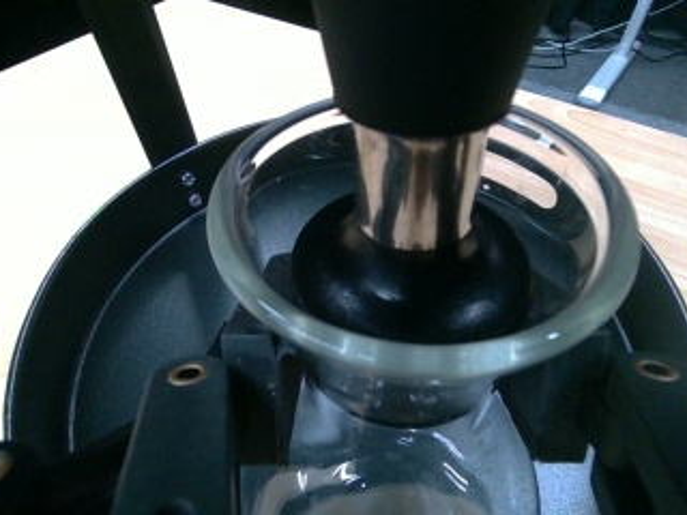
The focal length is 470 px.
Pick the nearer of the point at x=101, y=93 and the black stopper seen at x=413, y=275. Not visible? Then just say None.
black stopper seen at x=413, y=275
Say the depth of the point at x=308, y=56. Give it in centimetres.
38.9
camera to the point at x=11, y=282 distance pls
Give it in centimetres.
23.8
